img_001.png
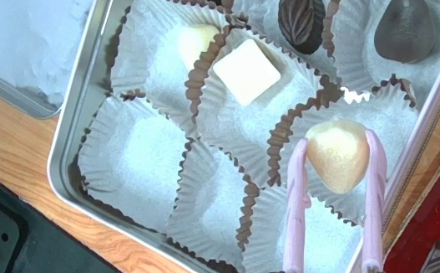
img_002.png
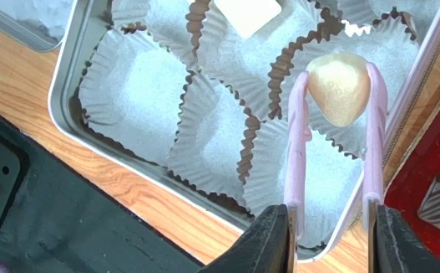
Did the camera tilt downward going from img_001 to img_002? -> Yes.
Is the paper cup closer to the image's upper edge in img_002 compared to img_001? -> Yes.
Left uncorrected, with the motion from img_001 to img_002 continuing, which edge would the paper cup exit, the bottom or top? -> Top.
